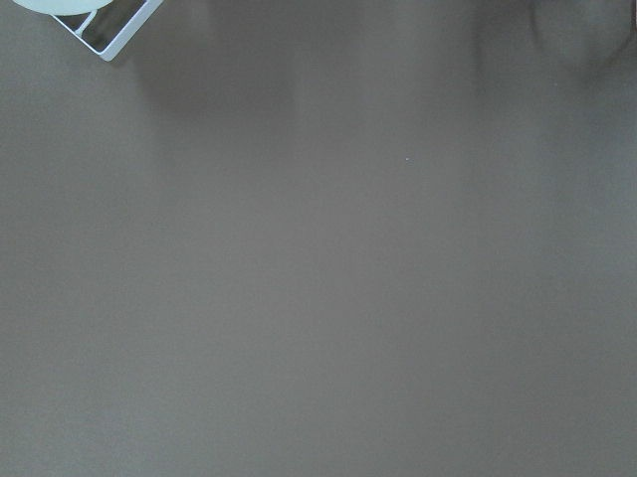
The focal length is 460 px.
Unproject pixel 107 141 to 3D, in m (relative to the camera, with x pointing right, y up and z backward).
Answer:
(-0.166, 0.079, -0.365)

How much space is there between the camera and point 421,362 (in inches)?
14.33

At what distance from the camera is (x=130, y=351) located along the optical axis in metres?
0.363

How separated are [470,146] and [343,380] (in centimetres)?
21.0

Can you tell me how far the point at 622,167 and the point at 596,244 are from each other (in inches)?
2.57

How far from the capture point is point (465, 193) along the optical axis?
1.200ft

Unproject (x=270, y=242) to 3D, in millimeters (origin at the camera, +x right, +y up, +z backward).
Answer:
(-38, -1, -365)

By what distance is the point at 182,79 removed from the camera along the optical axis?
0.366 metres

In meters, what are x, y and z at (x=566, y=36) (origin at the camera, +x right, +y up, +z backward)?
(0.197, 0.163, -0.366)

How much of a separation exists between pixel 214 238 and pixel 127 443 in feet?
0.572

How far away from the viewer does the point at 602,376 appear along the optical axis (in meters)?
0.365

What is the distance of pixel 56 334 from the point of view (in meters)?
0.363

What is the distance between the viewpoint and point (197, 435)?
36.2cm

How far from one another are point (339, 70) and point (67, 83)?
0.216 metres

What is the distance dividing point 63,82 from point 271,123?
16.8cm

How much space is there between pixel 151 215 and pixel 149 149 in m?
0.052

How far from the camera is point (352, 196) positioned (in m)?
0.365

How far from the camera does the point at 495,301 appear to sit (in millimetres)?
365
